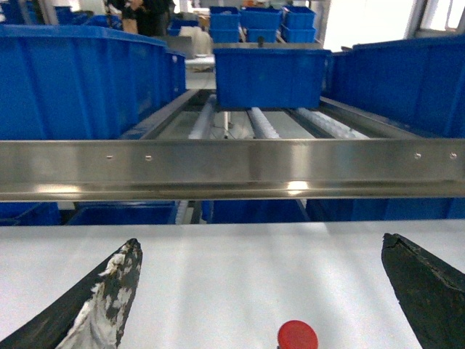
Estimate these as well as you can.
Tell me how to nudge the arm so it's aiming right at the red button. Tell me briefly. About 4.0 cm right and 17.0 cm down.
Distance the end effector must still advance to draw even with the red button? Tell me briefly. 7.2 cm or so.
